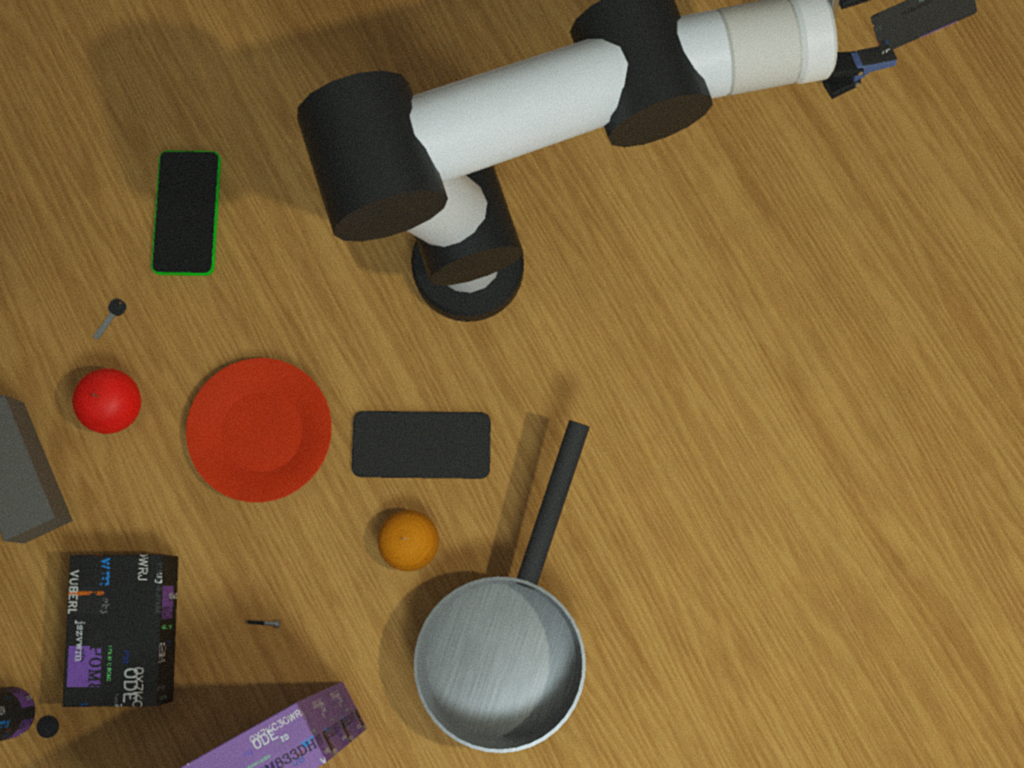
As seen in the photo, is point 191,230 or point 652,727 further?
point 191,230

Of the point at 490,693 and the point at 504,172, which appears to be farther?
the point at 504,172

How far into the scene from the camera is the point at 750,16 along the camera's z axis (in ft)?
3.39

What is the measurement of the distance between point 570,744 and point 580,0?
0.84m

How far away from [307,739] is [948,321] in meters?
0.82

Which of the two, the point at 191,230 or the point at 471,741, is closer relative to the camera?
the point at 471,741

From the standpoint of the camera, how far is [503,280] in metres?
1.35

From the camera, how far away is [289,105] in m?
1.42

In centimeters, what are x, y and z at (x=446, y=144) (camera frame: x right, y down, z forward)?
(-5.1, -18.8, 97.1)

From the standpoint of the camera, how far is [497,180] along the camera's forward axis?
1.20 m

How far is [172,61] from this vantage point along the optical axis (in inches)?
56.48

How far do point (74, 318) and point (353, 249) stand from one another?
32.1 centimetres

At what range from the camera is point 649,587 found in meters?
1.33

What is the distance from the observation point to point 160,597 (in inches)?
49.94

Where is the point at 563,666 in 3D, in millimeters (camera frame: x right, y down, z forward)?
(55, 299, 1309)

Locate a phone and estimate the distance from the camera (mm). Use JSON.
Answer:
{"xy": [186, 213], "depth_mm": 1394}

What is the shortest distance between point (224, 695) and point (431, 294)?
0.48 m

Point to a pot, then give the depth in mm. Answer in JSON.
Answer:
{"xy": [506, 643], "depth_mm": 1314}

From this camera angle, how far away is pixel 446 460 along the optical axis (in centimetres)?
134.4
